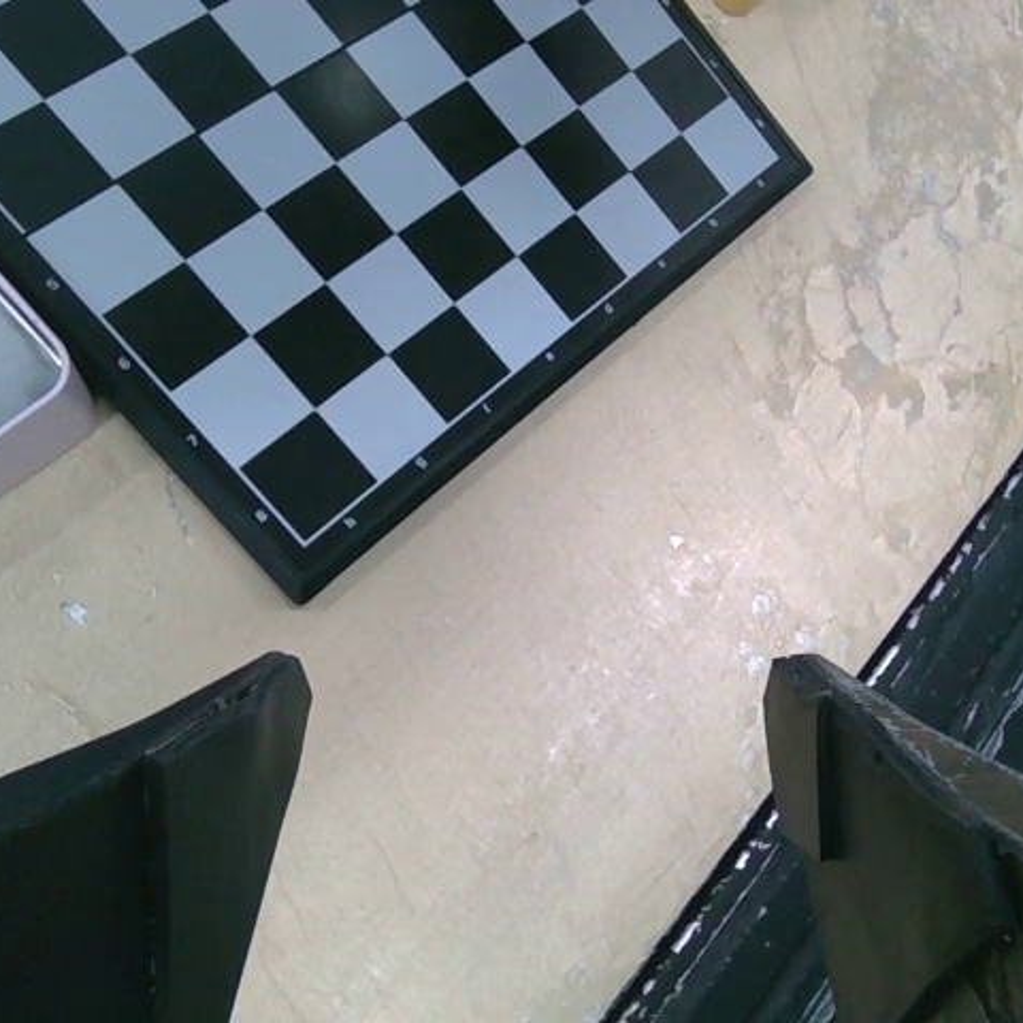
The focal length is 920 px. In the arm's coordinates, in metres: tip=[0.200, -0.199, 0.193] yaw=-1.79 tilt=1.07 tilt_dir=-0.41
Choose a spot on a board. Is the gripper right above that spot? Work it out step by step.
Board: pixel (333, 207)
Spot straight below the gripper: (393, 693)
Gap right in the image ≈ -0.032 m
Gap up in the image ≈ 0.164 m
Image right, in the arm's axes = (cos(yaw), sin(yaw)) = (cos(-1.79), sin(-1.79)) = (-0.217, -0.976)
Image up, in the arm's axes = (-sin(yaw), cos(yaw)) = (0.976, -0.217)
Move = gap right * image right + gap up * image up = -0.032 * (-0.217, -0.976) + 0.164 * (0.976, -0.217) = (0.167, -0.004) m
Target = tip + move = (0.200, -0.199) + (0.167, -0.004) = (0.367, -0.203) m
Distance to move = sqrt(0.167^2 + (-0.004)^2) = 0.167 m
Lined up (within 0.02 m)? 0.167 >= 0.02, so no
